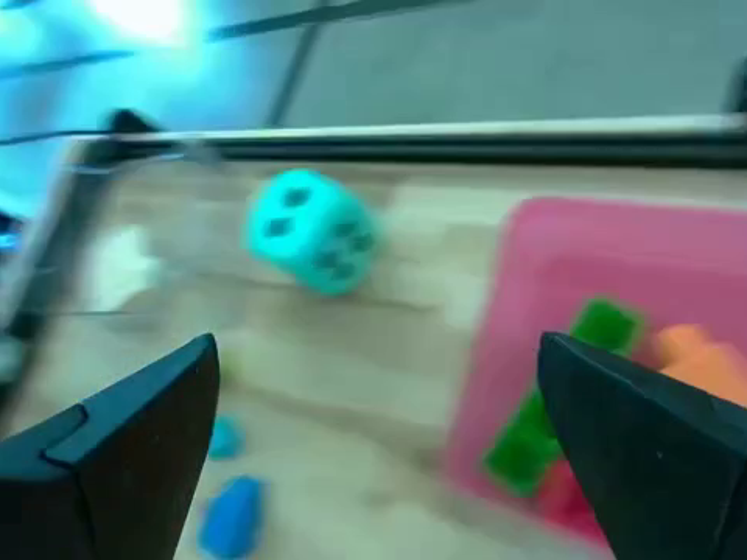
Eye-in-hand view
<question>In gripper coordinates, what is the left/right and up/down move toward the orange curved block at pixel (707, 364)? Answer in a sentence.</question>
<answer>Move 18.7cm to the right and 8.4cm down.</answer>
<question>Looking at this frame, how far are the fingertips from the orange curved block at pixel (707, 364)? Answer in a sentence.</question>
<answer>That's about 25.0cm.</answer>
